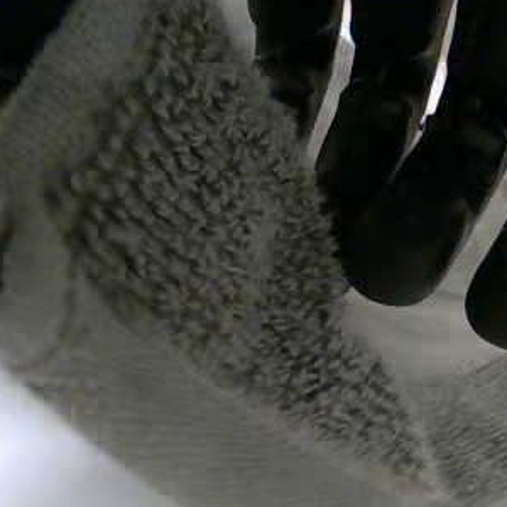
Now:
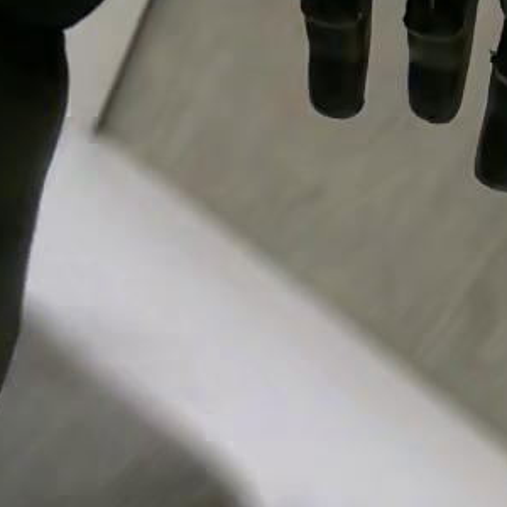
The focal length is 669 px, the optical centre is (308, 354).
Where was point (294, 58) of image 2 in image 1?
out of view
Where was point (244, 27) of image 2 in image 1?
out of view
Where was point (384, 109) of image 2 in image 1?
out of view
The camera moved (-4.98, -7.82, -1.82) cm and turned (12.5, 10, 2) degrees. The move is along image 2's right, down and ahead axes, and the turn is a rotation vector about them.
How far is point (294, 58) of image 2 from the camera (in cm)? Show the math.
In image 1: out of view, so can't triangulate
Depth by eye ≈ 77.9 cm
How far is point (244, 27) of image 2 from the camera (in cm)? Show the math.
In image 1: out of view, so can't triangulate
Depth by eye ≈ 81.5 cm
